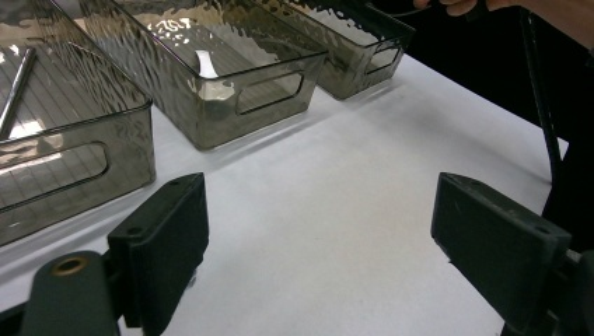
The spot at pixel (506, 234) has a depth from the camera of 2.8 in.
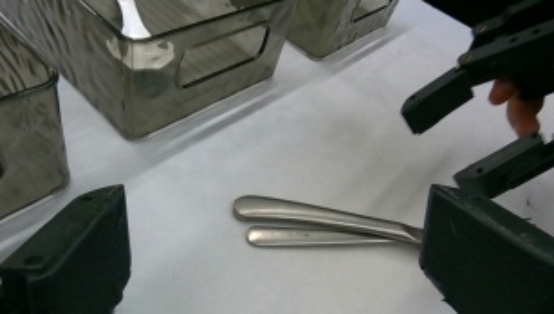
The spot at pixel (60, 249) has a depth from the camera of 2.5 in.
